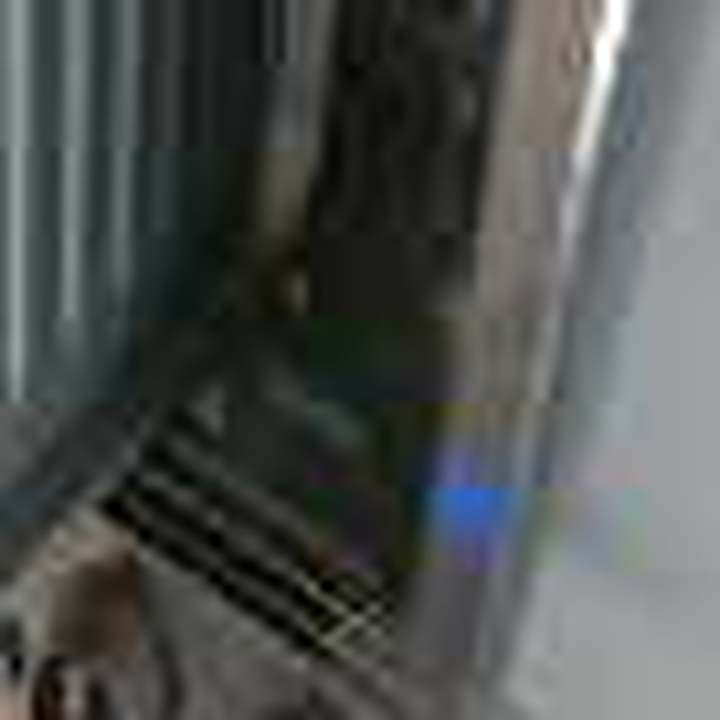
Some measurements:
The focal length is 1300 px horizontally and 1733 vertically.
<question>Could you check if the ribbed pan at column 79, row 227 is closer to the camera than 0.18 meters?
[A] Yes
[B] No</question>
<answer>B</answer>
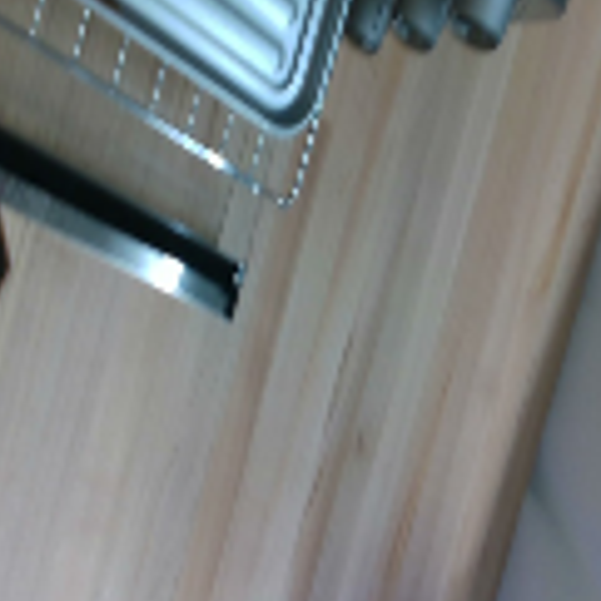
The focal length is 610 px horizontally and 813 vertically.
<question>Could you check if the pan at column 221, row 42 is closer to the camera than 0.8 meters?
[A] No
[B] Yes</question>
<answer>B</answer>
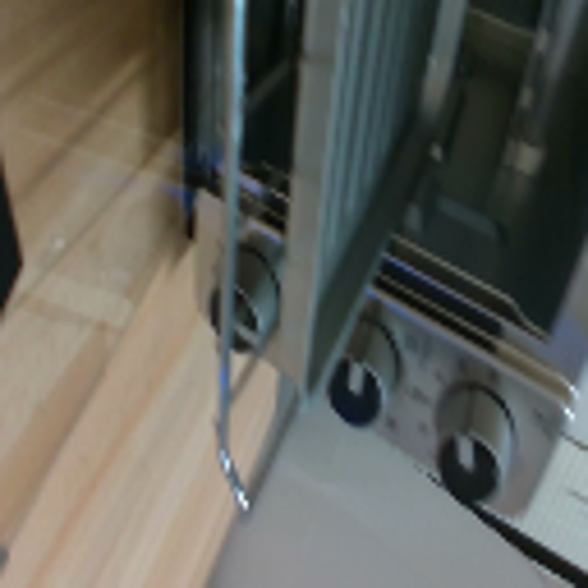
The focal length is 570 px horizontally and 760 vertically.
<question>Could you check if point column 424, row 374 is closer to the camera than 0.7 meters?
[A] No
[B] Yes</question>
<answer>B</answer>
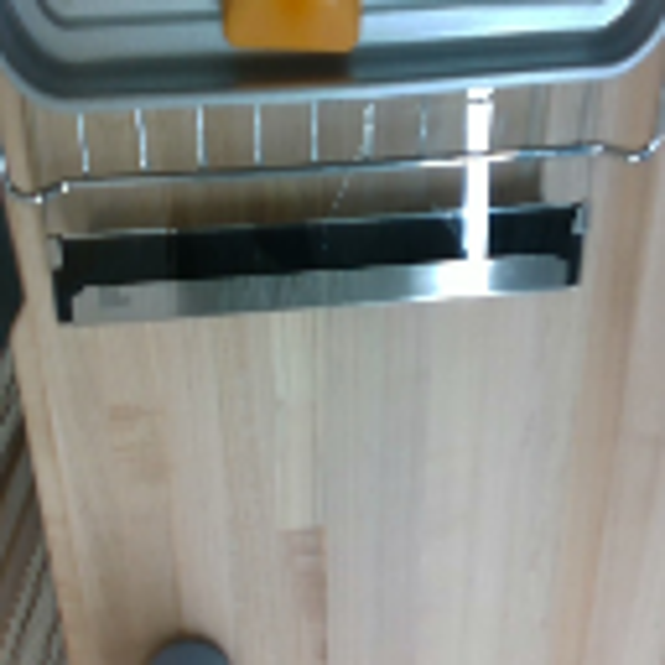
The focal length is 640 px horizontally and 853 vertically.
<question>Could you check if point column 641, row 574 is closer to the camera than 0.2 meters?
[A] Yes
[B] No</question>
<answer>B</answer>
